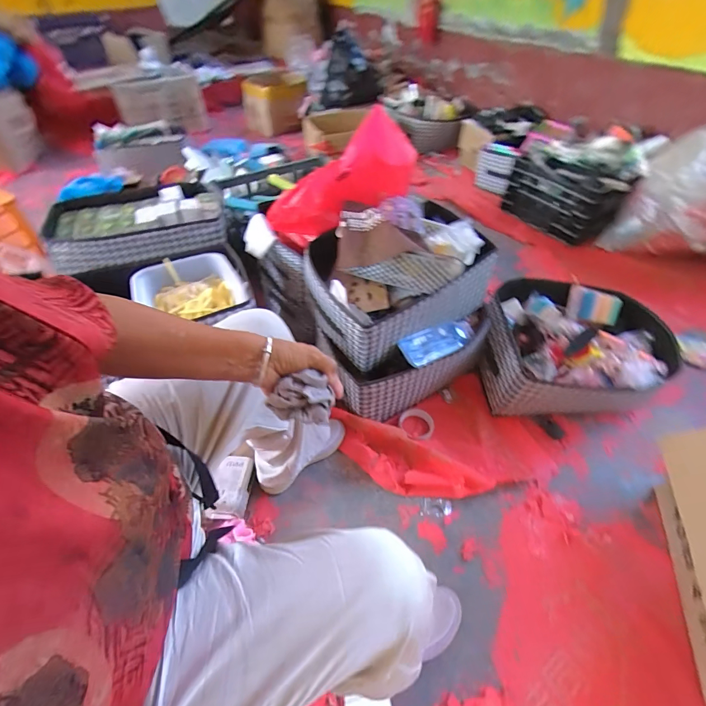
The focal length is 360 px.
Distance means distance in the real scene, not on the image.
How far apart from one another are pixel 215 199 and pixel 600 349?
107.2cm

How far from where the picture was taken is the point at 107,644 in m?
0.210

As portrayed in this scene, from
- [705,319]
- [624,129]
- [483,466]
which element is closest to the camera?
[483,466]

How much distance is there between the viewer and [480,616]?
0.667 metres

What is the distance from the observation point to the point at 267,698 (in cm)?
27.5

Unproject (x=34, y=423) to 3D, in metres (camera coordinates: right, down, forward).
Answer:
(-0.158, 0.035, 0.179)

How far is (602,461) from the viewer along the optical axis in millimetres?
871

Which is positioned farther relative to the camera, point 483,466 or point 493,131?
point 493,131

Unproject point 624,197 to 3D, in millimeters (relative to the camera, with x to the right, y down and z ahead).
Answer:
(1023, -586, 1366)

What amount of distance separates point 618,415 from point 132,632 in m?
1.085

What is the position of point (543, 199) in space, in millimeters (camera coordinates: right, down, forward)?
(783, -631, 1488)

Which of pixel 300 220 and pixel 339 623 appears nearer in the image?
pixel 339 623

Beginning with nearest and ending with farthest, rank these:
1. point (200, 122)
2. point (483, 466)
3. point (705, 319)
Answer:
point (483, 466)
point (705, 319)
point (200, 122)

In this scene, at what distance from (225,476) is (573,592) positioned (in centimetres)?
72.6

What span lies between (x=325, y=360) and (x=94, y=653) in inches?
11.54

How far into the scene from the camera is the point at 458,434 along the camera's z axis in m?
0.900

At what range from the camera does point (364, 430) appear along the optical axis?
85.1cm

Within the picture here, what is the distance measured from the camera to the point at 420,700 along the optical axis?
0.585 m

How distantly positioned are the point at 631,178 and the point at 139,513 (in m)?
1.853

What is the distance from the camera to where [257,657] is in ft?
0.929

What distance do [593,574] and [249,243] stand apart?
108.4 cm

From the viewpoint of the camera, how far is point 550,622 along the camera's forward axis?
26.14 inches

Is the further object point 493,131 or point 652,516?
point 493,131
